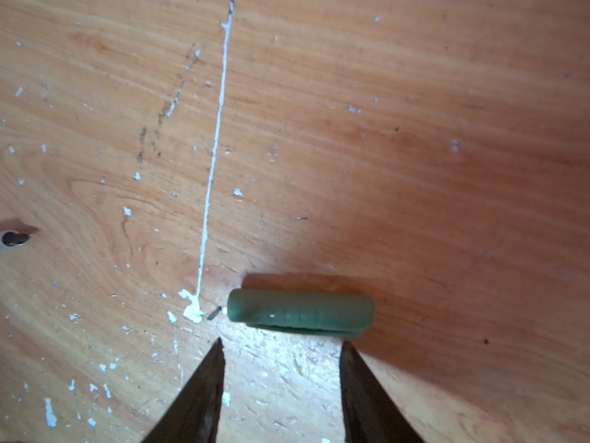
The distance separating the green pen cap at <301, 313> and pixel <217, 175> is roughly 0.066 metres.
Taking depth into account, pixel <416, 124> and pixel <430, 91> are 0.011 metres apart.
The z-distance from the camera to the green pen cap at <301, 313> is 0.098 metres.
